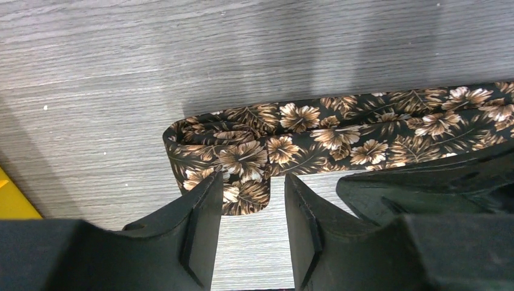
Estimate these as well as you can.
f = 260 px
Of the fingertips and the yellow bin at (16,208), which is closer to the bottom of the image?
The yellow bin at (16,208) is nearer the bottom of the image than the fingertips.
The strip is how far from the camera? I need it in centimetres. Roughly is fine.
16 cm from the camera.
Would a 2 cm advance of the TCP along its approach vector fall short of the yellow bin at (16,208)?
No
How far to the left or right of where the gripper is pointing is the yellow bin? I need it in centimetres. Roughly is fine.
18 cm left.
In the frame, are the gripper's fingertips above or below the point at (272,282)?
The gripper's fingertips appear above the point at (272,282) in the frame.
